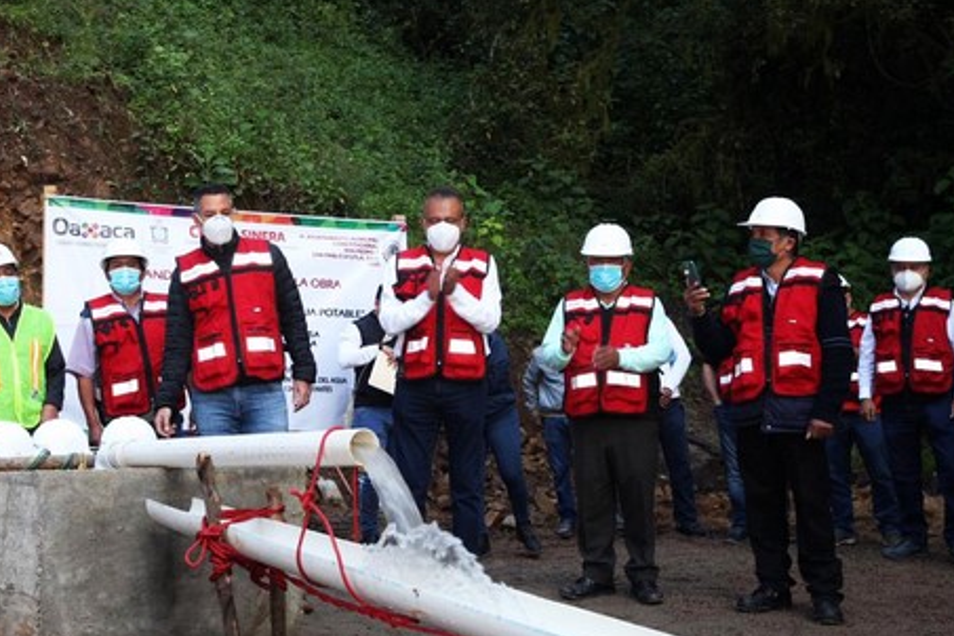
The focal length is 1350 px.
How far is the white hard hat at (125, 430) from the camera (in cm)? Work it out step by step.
Edge pixels: (100, 440), (155, 432)
True size ≈ 24.7 cm
Size in pixels = √((155 - 100)² + (440 - 432)²) = 56 px
Distance from the camera = focal length × true size / size in pixels = 1350 × 24.7 / 56 = 595.4 cm
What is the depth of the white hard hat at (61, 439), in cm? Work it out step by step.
Edge pixels: (32, 439), (87, 435)
True size ≈ 24.8 cm
Size in pixels = √((87 - 32)² + (439 - 435)²) = 55 px
Distance from the camera = focal length × true size / size in pixels = 1350 × 24.8 / 55 = 608.7 cm
